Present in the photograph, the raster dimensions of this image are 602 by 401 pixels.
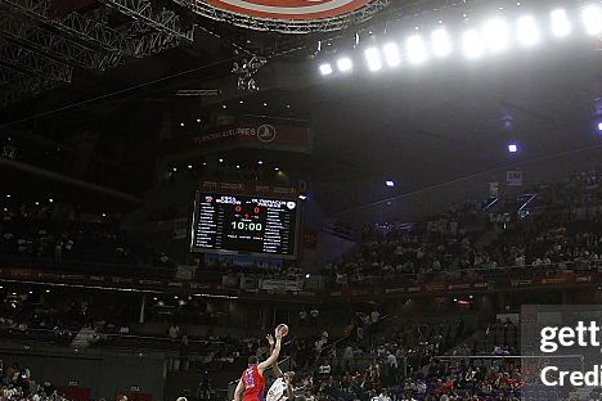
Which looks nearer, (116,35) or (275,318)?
(116,35)

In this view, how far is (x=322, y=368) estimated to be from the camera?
3002cm

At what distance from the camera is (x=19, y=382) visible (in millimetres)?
30024

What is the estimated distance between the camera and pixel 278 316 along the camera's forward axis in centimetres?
3729

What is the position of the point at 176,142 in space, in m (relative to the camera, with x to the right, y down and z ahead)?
(-5.16, -2.46, 35.64)

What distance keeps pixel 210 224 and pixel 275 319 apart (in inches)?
334

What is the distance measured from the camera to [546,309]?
2652cm

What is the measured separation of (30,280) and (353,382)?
14.4 metres

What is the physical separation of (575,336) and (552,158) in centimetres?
1128

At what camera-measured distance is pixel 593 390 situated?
20.5 m

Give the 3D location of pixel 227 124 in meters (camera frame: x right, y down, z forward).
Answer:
(-2.85, -3.02, 33.12)

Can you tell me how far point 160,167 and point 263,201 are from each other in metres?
9.57

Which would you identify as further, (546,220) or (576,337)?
(546,220)

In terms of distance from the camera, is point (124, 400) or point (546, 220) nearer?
point (124, 400)

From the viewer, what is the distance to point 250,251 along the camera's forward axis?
99.8ft

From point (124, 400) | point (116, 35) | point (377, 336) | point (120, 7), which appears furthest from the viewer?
point (377, 336)

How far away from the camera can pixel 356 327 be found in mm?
33025

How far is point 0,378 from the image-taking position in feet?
98.1

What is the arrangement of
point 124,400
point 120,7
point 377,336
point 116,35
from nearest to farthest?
point 124,400 → point 120,7 → point 116,35 → point 377,336

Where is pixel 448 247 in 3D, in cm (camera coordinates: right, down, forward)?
(579, 185, 3182)

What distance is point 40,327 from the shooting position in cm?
3416

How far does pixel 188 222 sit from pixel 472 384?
17337mm

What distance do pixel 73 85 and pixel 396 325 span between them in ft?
49.7
